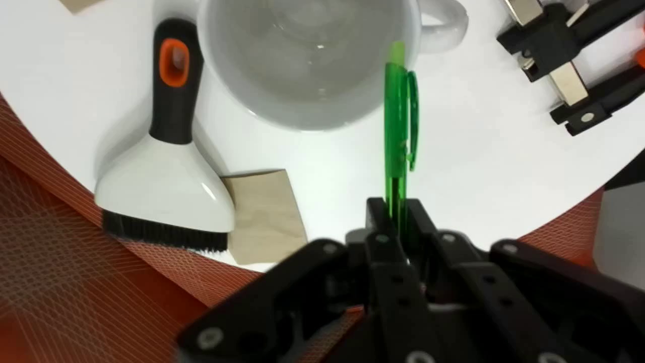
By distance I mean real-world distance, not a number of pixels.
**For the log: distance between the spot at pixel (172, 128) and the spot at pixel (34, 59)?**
12.7 cm.

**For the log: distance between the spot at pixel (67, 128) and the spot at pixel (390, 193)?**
34.4 cm.

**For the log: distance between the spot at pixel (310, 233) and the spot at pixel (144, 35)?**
28.6 cm.

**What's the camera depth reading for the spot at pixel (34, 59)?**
30.8 cm.

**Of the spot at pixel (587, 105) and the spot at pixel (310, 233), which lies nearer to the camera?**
The spot at pixel (587, 105).

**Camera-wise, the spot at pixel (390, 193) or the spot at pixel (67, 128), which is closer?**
The spot at pixel (390, 193).

